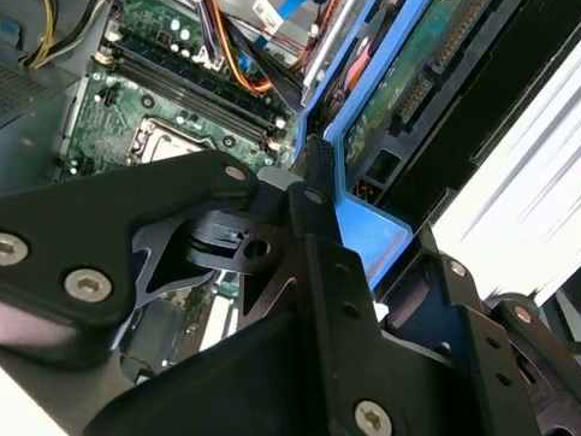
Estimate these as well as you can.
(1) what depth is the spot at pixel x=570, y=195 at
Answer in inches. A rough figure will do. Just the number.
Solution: 18
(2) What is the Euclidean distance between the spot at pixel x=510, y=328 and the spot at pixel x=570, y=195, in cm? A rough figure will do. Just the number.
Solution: 41
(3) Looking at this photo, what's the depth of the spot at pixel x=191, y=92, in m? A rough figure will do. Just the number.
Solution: 0.40
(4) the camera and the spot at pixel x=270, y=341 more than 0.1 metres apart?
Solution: No.
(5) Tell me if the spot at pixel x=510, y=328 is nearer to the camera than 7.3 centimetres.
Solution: No.
